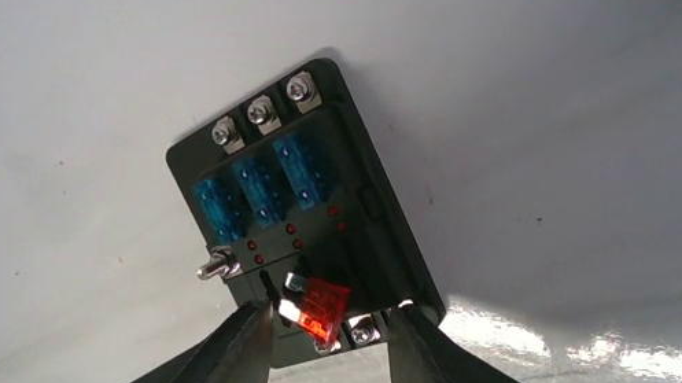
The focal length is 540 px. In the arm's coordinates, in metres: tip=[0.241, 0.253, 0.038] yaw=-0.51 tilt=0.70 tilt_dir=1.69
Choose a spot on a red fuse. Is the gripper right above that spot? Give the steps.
Red fuse: at (325, 301)
Going straight down, the gripper lands at: (328, 307)
Offset right in the image ≈ -0.001 m
Offset up in the image ≈ 0.002 m
Image right, in the arm's axes = (cos(yaw), sin(yaw)) = (cos(-0.51), sin(-0.51)) = (0.873, -0.488)
Image up, in the arm's axes = (-sin(yaw), cos(yaw)) = (0.488, 0.873)
Move = offset right · image right + offset up · image up = -0.001 · (0.873, -0.488) + 0.002 · (0.488, 0.873) = (0.000, 0.002) m
New position = tip + move = (0.241, 0.253) + (0.000, 0.002) = (0.241, 0.255) m
Length of the move = √(0.000² + 0.002²) = 0.002 m
Lined up (within 0.02 m)? 0.002 < 0.02, so yes
